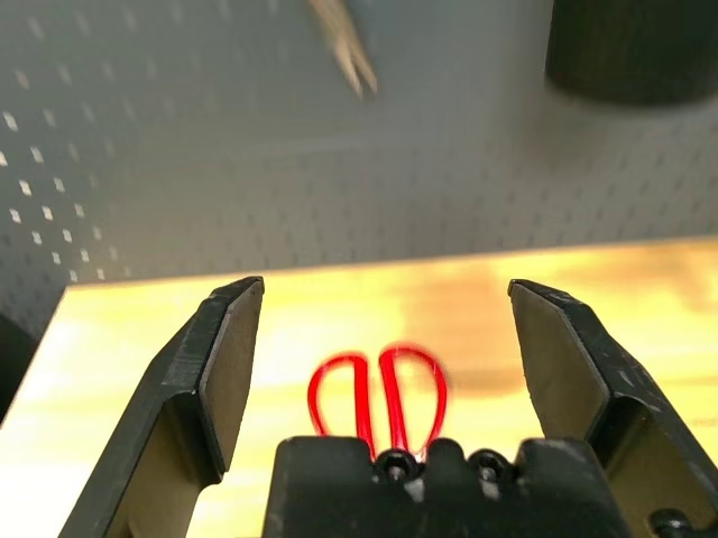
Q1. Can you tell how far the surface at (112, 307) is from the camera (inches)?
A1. 14.5 inches

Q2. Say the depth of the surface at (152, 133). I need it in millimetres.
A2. 266 millimetres

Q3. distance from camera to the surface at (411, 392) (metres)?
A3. 0.302 metres

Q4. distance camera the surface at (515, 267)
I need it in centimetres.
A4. 35.8 centimetres

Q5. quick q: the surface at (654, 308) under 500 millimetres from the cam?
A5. yes

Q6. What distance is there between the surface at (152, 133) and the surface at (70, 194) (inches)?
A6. 3.3 inches

